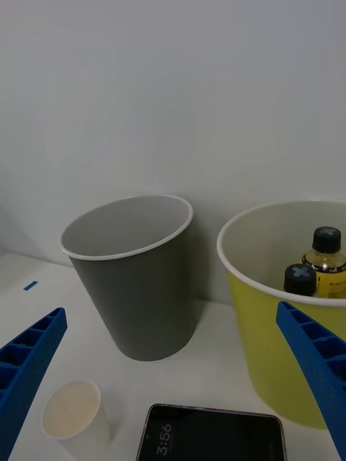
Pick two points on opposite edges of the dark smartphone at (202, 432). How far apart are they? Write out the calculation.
True size ≈ 16.1 cm
Edge pixels: (143, 432), (282, 432)
Size in the image = 282 - 143 = 139 px
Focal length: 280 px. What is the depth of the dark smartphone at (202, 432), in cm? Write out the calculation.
Depth = focal length · true size / size in the image = 280 · 16.1 / 139 = 32.4 cm
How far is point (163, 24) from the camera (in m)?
0.38
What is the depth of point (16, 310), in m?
0.66
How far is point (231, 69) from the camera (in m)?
0.37
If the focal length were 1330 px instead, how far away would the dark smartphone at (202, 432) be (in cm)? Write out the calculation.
Depth = focal length · true size / size in the image = 1330 · 16.1 / 139 = 154.1 cm
